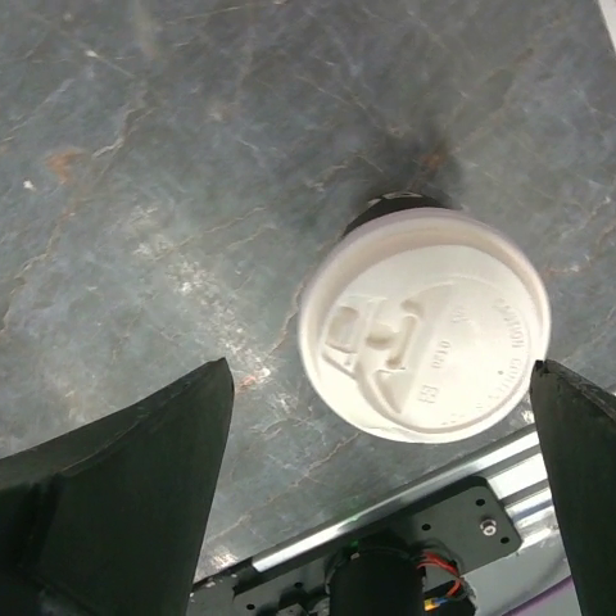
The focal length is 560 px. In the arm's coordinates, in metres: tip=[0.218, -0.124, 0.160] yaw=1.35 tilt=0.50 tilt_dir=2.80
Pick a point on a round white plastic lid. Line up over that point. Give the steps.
Round white plastic lid: pixel (424, 315)
Where the gripper would land: (374, 316)
Error right in the picture ~ 0.016 m
Error up in the picture ~ 0.000 m
Picture right, in the arm's axes = (cos(yaw), sin(yaw)) = (cos(1.35), sin(1.35)) = (0.219, 0.976)
Picture up, in the arm's axes = (-sin(yaw), cos(yaw)) = (-0.976, 0.219)
Move = error right * picture right + error up * picture up = 0.016 * (0.219, 0.976) + 0.000 * (-0.976, 0.219) = (0.004, 0.016) m
Goal = tip + move = (0.218, -0.124) + (0.004, 0.016) = (0.222, -0.108) m
Length of the move = sqrt(0.004**2 + 0.016**2) = 0.016 m
Lined up already (within 0.02 m)? 0.016 < 0.02, so yes
